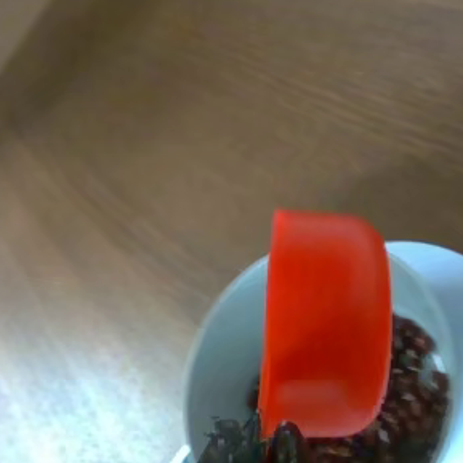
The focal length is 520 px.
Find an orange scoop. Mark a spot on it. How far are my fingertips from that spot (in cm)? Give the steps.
Where the fingertips would meet: at (265, 448), depth ≈ 9.5 cm
Orange scoop: at (329, 300), depth ≈ 10.6 cm
Ahead = object depth - fingertip depth = 10.6 - 9.5 = 1.1 cm
Right of the fingertips ≈ 1.3 cm
Down from the fingertips ≈ -2.6 cm
Straight-line distance = √(ahead² + right² + down²) = √(1.1² + 1.3² + (-2.6)²) = 3.1 cm
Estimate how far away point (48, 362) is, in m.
0.444
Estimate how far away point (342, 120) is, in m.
0.363
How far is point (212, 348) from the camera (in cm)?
24.2
